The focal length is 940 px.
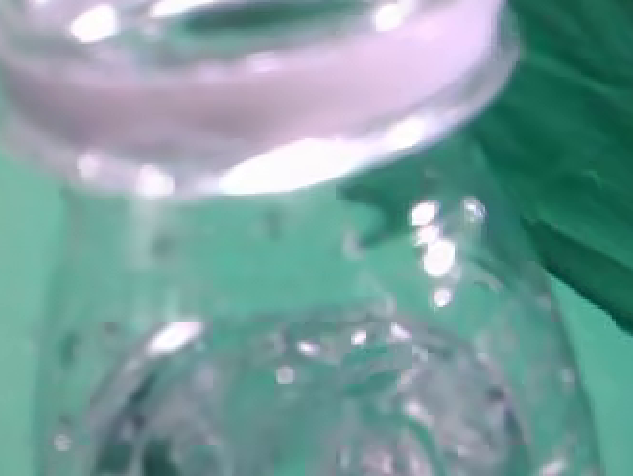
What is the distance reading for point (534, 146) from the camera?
0.488 m

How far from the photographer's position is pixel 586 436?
40.7 cm

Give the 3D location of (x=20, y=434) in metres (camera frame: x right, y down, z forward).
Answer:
(-0.107, 0.071, 0.345)

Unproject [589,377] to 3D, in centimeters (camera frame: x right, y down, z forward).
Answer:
(12.6, 6.4, 43.1)

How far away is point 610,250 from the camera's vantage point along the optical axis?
1.589 feet

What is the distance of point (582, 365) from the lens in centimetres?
43.6

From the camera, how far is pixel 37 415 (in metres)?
0.352

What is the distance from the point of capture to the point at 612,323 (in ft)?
1.521

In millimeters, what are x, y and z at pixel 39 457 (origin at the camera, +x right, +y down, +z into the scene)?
(-99, 79, 339)

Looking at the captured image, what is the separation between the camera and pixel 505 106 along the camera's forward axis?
0.490 meters

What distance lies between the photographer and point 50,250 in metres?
0.413

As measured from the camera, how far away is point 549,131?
47.9cm
